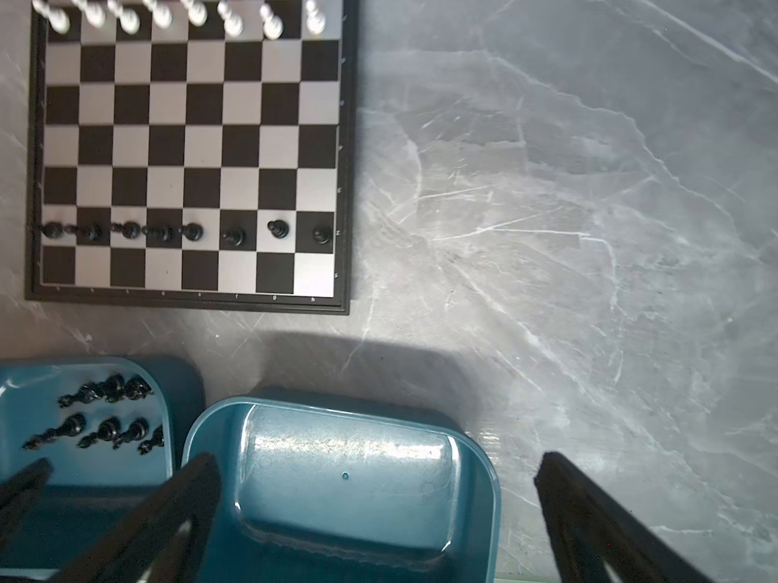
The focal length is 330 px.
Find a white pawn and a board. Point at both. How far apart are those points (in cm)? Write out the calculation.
White pawn: at (272, 21), depth ≈ 28.6 cm
Board: at (188, 124), depth ≈ 30.2 cm
Gap across the image ≈ 11.3 cm
Depth gap = 30.2 − 28.6 = 1.6 cm
Straight-line distance = √(gap across the image² + depth gap²) = √(11.3² + 1.6²) = 11.4 cm
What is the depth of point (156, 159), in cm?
30.5
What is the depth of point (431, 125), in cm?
30.6
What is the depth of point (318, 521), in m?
0.316
